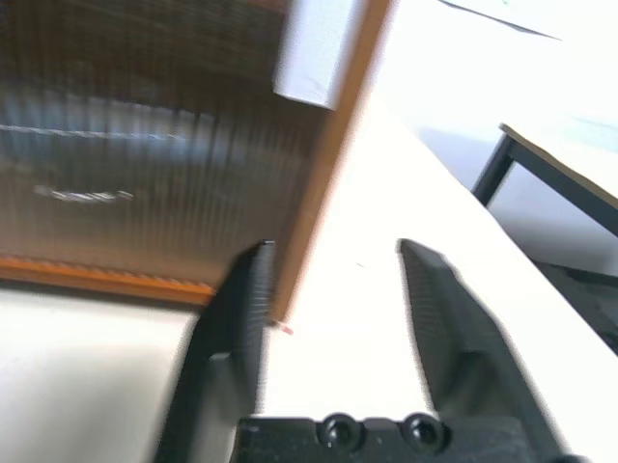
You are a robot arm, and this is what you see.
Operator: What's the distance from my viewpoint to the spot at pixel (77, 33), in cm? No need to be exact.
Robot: About 13cm.
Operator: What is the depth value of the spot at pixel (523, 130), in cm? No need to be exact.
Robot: It's 85cm away.
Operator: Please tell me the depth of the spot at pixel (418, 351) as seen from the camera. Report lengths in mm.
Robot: Its depth is about 90mm.
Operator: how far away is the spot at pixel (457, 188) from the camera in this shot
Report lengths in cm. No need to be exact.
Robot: The spot at pixel (457, 188) sits about 46cm away.
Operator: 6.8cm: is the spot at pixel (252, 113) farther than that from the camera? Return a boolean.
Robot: true
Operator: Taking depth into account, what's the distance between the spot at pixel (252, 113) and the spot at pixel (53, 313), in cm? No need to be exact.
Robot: They're about 14cm apart.
